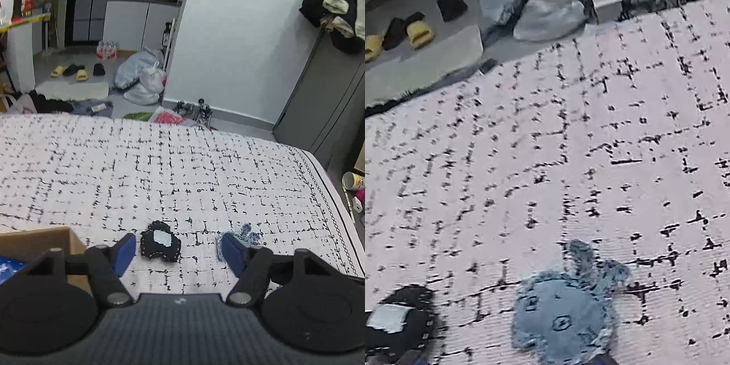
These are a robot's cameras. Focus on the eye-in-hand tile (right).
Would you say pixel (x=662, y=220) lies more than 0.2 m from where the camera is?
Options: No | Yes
Yes
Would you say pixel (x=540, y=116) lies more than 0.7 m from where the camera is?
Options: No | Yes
No
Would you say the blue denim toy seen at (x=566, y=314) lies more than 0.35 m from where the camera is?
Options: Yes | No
No
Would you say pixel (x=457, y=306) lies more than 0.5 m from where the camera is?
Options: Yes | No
No
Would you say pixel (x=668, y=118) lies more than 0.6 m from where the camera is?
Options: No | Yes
No
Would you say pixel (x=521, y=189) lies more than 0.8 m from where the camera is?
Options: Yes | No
No
